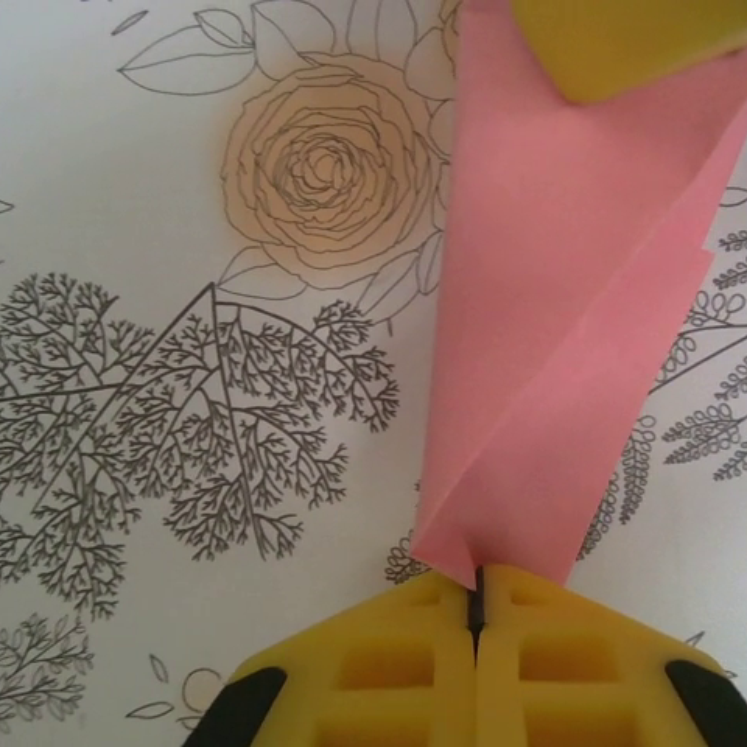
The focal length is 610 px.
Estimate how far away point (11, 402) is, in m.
0.107
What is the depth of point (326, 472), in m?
0.101
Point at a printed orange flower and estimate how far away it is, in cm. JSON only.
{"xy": [332, 167], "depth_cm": 10.7}
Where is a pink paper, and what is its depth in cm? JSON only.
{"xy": [581, 210], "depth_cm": 7.0}
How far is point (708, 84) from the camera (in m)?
0.067
